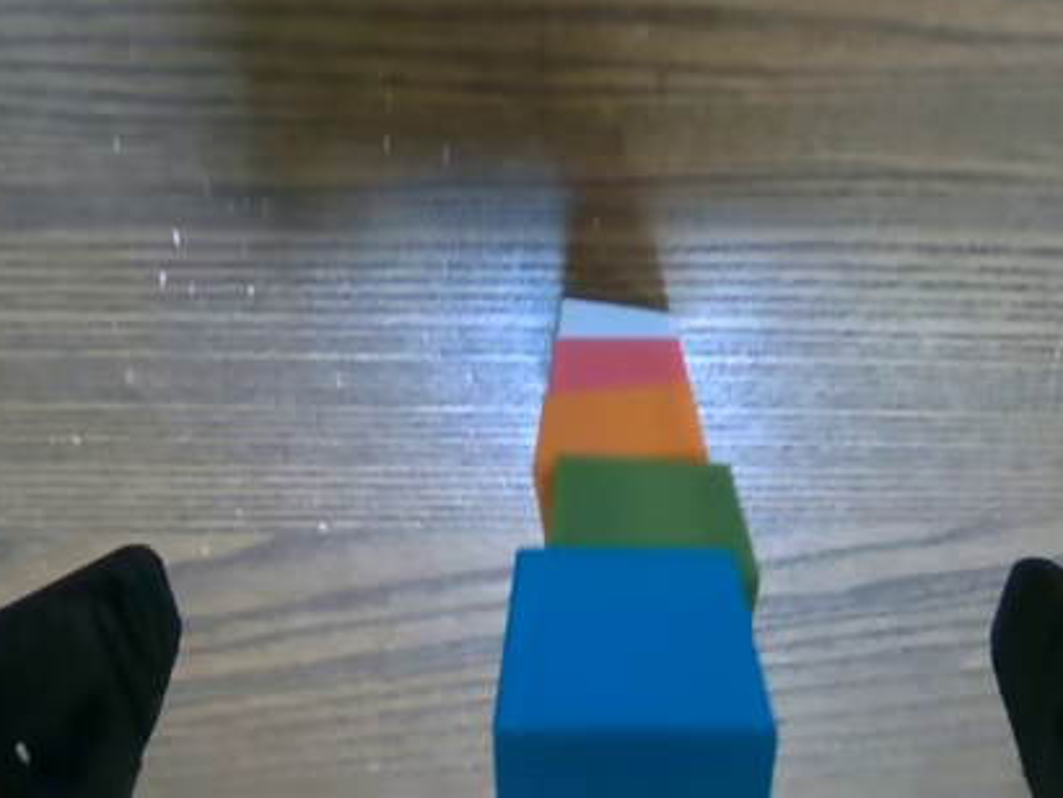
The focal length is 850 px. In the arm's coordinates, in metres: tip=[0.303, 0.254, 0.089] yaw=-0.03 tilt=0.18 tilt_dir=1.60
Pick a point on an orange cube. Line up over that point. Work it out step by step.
Orange cube: pixel (620, 426)
Where the gripper would land: (584, 600)
Offset right in the picture ≈ 0.005 m
Offset up in the picture ≈ 0.004 m
Picture right, in the arm's axes = (cos(yaw), sin(yaw)) = (cos(-0.03), sin(-0.03)) = (1.000, -0.030)
Picture up, in the arm's axes = (-sin(yaw), cos(yaw)) = (0.030, 1.000)
Move = offset right × picture right + offset up × picture up = 0.005 × (1.000, -0.030) + 0.004 × (0.030, 1.000) = (0.005, 0.004) m
Target = tip + move = (0.303, 0.254) + (0.005, 0.004) = (0.308, 0.258) m
Length of the move = √(0.005² + 0.004²) = 0.006 m
Lined up before the move (within 0.02 m)? 0.006 < 0.02, so yes
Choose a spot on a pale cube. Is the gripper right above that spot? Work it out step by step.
Pale cube: pixel (615, 319)
Where the gripper would land: (584, 600)
Offset right in the picture ≈ 0.005 m
Offset up in the picture ≈ 0.004 m
Picture right, in the arm's axes = (cos(yaw), sin(yaw)) = (cos(-0.03), sin(-0.03)) = (1.000, -0.030)
Picture up, in the arm's axes = (-sin(yaw), cos(yaw)) = (0.030, 1.000)
Move = offset right × picture right + offset up × picture up = 0.005 × (1.000, -0.030) + 0.004 × (0.030, 1.000) = (0.005, 0.004) m
Target = tip + move = (0.303, 0.254) + (0.005, 0.004) = (0.308, 0.258) m
Length of the move = √(0.005² + 0.004²) = 0.006 m
Lined up (within 0.02 m)? 0.006 < 0.02, so yes
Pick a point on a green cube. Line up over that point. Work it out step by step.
Green cube: pixel (652, 509)
Where the gripper would land: (584, 600)
Offset right in the picture ≈ 0.008 m
Offset up in the picture ≈ 0.002 m
Picture right, in the arm's axes = (cos(yaw), sin(yaw)) = (cos(-0.03), sin(-0.03)) = (1.000, -0.030)
Picture up, in the arm's axes = (-sin(yaw), cos(yaw)) = (0.030, 1.000)
Move = offset right × picture right + offset up × picture up = 0.008 × (1.000, -0.030) + 0.002 × (0.030, 1.000) = (0.008, 0.002) m
Target = tip + move = (0.303, 0.254) + (0.008, 0.002) = (0.311, 0.256) m
Length of the move = √(0.008² + 0.002²) = 0.008 m
Lined up before the move (within 0.02 m)? 0.008 < 0.02, so yes
